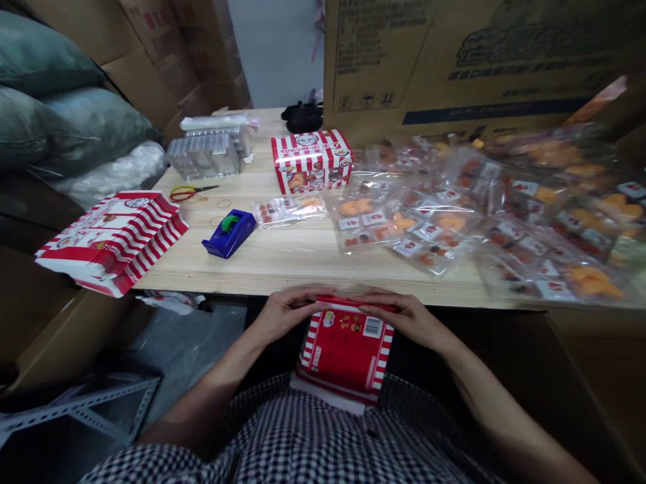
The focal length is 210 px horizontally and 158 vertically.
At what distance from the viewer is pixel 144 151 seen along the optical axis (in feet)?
2.64

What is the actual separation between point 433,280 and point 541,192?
1.273 ft

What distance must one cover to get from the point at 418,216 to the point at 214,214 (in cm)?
54.4

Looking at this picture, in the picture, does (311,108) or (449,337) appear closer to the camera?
(449,337)

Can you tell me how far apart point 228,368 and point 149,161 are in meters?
1.05

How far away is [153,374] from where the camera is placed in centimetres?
87.4

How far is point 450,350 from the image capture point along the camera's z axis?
29.6cm

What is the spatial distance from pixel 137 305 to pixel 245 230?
90.6 cm

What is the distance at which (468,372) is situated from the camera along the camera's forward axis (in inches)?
11.47

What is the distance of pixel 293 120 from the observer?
0.81 meters

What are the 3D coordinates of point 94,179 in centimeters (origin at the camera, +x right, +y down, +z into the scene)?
(-80.8, -29.6, 63.3)

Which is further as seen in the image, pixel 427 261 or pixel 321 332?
pixel 427 261

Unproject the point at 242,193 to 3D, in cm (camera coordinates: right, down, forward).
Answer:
(-25.6, -20.3, 63.7)

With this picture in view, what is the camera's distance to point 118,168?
0.69 metres

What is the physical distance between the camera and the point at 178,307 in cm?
71.2

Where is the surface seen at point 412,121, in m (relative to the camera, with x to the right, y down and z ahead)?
(0.254, -0.466, 0.651)

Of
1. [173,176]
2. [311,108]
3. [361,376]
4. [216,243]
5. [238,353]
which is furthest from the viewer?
[311,108]

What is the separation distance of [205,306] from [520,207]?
1223mm

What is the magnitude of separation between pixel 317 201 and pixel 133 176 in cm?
76.6

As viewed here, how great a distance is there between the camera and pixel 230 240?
1.549 ft

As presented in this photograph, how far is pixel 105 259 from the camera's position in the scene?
1.148 ft

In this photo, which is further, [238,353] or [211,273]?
[211,273]

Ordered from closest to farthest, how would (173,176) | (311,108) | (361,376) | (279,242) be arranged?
(361,376), (279,242), (173,176), (311,108)
